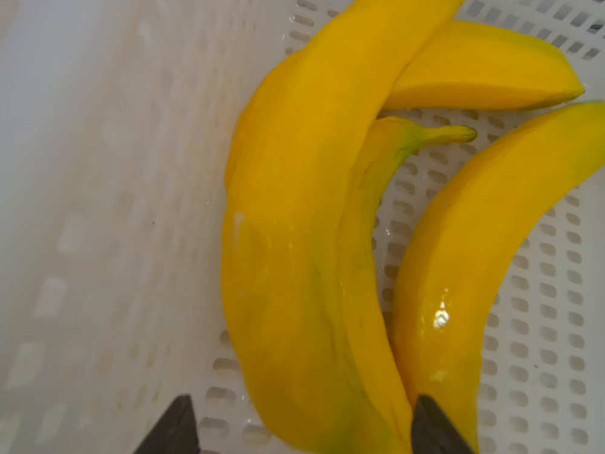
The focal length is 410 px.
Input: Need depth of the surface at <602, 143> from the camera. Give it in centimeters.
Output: 18.3cm
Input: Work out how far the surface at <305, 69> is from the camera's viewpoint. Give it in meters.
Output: 0.123m
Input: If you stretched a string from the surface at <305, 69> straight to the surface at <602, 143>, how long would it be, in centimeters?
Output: 15.1cm
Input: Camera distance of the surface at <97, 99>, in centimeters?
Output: 7.0cm
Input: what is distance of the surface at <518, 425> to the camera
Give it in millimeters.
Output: 177mm
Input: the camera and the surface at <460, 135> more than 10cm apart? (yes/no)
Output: yes
